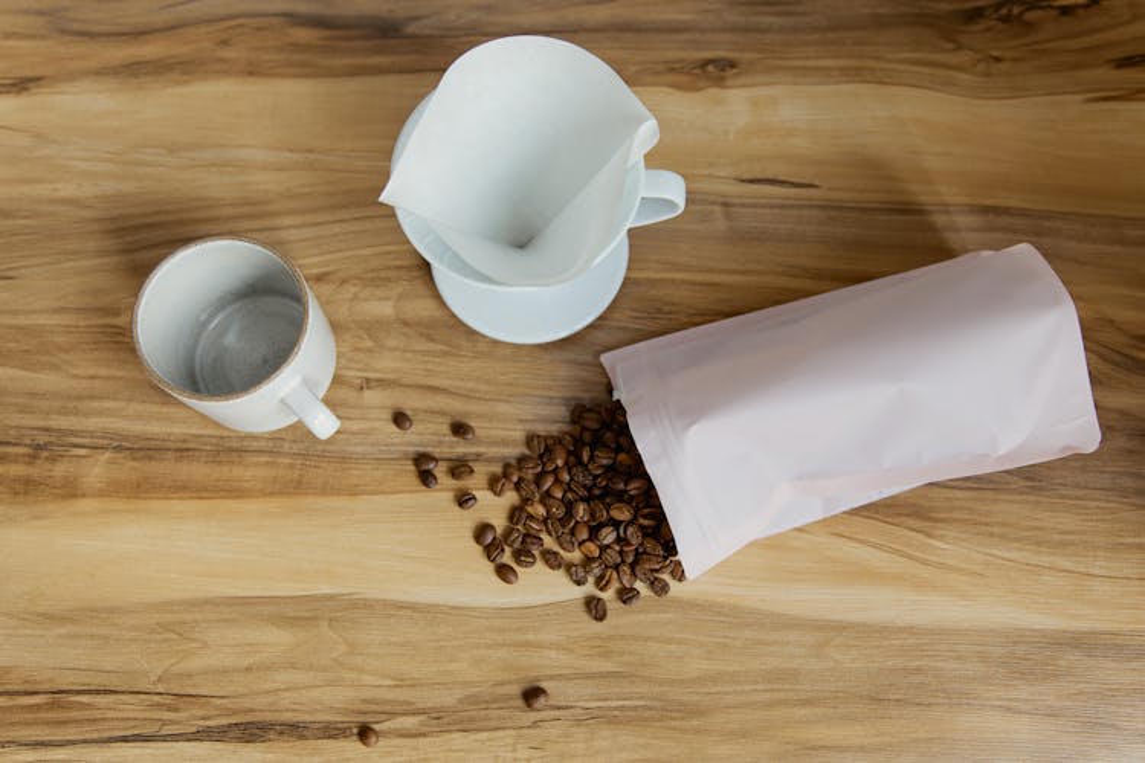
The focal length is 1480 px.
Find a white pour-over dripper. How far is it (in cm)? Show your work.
Pixel: (577, 228)
Edges: (522, 341), (535, 38)
Size in pixels = sqrt((535 - 522)^2 + (341 - 38)^2) = 303 px
True size ≈ 13.8 cm
Depth = focal length * true size / size in pixels = 1480 * 13.8 / 303 = 67.4 cm
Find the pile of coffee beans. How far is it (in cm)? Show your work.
Pixel: (576, 508)
Edges: (396, 423), (683, 569)
Size in pixels = sqrt((683 - 396)^2 + (569 - 423)^2) = 322 px
True size ≈ 15.9 cm
Depth = focal length * true size / size in pixels = 1480 * 15.9 / 322 = 73.1 cm
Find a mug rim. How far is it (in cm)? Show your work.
Pixel: (260, 383)
Edges: (144, 367), (301, 272)
Size in pixels = sqrt((301 - 144)^2 + (367 - 272)^2) = 184 px
True size ≈ 8.1 cm
Depth = focal length * true size / size in pixels = 1480 * 8.1 / 184 = 65.2 cm
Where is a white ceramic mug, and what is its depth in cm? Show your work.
Pixel: (237, 336)
Edges: (156, 267), (338, 423)
Size in pixels = sqrt((338 - 156)^2 + (423 - 267)^2) = 240 px
True size ≈ 11.4 cm
Depth = focal length * true size / size in pixels = 1480 * 11.4 / 240 = 70.3 cm
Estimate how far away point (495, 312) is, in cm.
73.4
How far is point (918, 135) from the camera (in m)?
0.764
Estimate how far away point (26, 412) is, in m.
0.738
